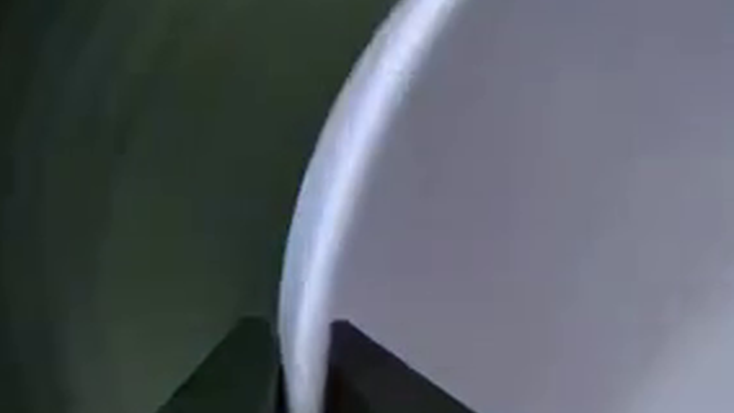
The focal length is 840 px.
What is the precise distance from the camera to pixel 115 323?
15.7cm

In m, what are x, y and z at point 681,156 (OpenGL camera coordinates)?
(0.044, 0.007, -0.127)

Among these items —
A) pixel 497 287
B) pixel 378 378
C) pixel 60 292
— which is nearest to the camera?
pixel 378 378

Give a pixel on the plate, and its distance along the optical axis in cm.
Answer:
(96, 236), 15.4 cm

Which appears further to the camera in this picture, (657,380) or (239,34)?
(239,34)

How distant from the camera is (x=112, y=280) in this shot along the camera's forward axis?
156mm

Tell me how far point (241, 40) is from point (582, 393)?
8.6 centimetres

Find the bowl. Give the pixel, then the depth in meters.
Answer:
[562,236], 0.122 meters

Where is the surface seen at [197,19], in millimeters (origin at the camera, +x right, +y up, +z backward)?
(-32, 35, -155)

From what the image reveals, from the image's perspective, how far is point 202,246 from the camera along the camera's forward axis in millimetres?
160

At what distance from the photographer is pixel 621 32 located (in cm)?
11.5

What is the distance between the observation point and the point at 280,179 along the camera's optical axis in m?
0.16

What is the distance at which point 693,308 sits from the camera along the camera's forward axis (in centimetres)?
13.4

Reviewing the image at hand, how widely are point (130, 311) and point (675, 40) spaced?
103 millimetres

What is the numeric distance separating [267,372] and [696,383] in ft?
0.26

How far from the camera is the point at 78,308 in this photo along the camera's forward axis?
155 millimetres

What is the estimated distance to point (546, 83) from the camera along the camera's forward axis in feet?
0.37

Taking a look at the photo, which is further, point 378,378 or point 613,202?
point 613,202

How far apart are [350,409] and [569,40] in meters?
0.06
